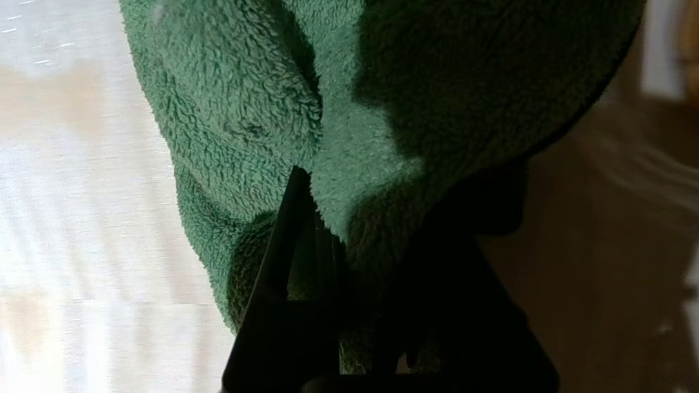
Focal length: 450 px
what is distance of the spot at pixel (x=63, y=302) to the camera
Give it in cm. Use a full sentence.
Measured from the camera, the spot at pixel (x=63, y=302) is 16.2 cm away.
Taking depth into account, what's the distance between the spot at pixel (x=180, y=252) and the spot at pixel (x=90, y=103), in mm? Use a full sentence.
The straight-line distance between the spot at pixel (x=180, y=252) and the spot at pixel (x=90, y=103) is 57 mm.
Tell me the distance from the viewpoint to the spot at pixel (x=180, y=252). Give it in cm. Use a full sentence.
In this image, the depth of the spot at pixel (x=180, y=252) is roughly 15.1 cm.
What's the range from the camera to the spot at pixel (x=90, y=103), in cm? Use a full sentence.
Measured from the camera, the spot at pixel (x=90, y=103) is 13.8 cm away.
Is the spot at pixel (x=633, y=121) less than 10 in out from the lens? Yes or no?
yes
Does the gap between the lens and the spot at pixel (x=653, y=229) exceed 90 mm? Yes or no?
yes
